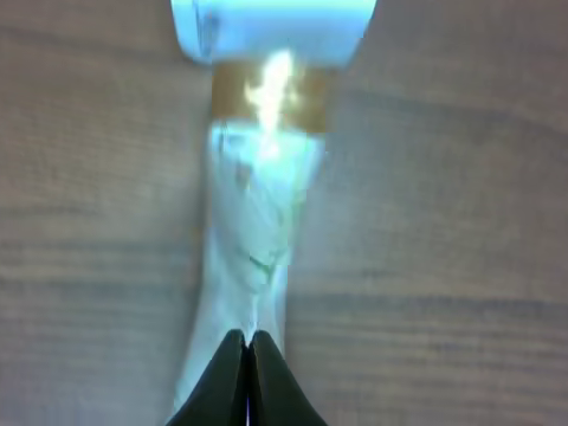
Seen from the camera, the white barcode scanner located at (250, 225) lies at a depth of 15.4 centimetres.
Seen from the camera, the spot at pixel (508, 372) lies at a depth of 22.4 centimetres.
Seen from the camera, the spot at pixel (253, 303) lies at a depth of 15.6 centimetres.
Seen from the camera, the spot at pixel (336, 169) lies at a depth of 21.8 centimetres.
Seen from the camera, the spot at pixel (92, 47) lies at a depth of 20.4 centimetres.
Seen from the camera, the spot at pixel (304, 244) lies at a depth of 21.3 centimetres.
